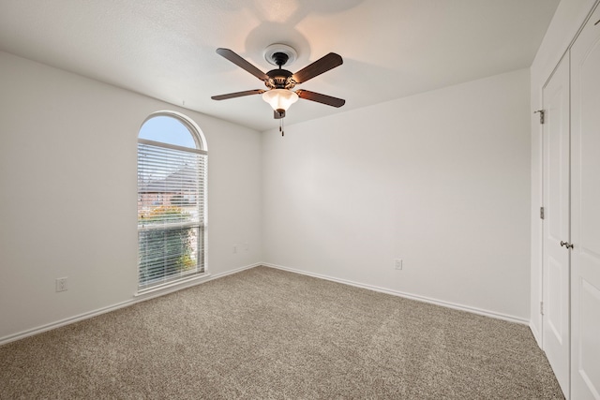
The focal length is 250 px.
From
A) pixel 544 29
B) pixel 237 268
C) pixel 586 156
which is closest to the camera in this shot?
pixel 586 156

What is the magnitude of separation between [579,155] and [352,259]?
2479 mm

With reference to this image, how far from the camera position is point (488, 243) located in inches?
99.0

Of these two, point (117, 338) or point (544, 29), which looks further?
point (117, 338)

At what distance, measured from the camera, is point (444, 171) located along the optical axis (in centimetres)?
275

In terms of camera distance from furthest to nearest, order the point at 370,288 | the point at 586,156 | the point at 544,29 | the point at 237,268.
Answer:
the point at 237,268 > the point at 370,288 > the point at 544,29 > the point at 586,156

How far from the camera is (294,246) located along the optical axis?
406 centimetres

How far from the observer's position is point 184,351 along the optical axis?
195cm

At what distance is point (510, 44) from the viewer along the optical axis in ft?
6.41

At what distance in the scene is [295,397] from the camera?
4.92 feet

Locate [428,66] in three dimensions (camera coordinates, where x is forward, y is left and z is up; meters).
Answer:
(2.28, -1.19, 1.23)

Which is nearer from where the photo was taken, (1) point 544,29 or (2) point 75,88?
(1) point 544,29

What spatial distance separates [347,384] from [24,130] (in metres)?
3.29

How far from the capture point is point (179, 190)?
3375 millimetres

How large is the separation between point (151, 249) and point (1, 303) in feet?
4.07

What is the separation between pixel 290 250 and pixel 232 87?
258 cm

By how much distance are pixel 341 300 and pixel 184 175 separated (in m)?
2.63

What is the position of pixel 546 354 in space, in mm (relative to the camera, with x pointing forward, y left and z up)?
(1847, -1831, -1151)

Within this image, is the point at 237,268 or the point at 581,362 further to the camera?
the point at 237,268

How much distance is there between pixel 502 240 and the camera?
8.03 feet

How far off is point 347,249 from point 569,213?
2.31 meters

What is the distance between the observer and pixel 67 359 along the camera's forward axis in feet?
6.07

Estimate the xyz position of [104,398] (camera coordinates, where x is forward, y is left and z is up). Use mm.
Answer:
(1493, 1176, -1196)
